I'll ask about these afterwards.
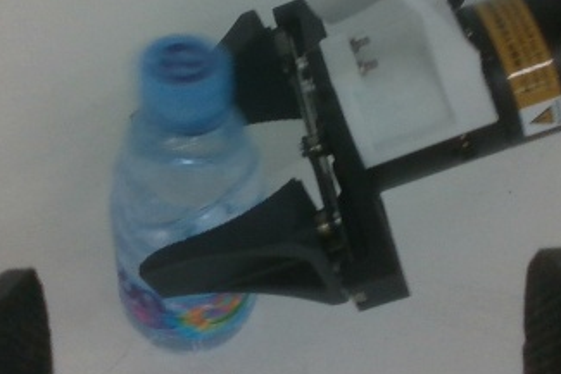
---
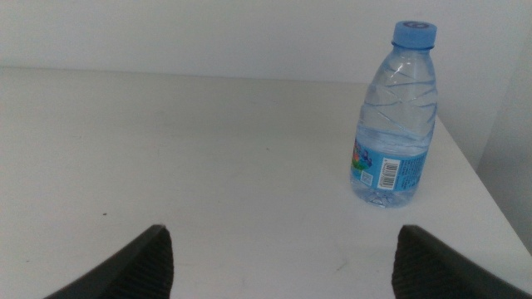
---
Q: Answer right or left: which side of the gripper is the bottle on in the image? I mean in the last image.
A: right
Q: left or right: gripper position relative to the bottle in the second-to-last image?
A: right
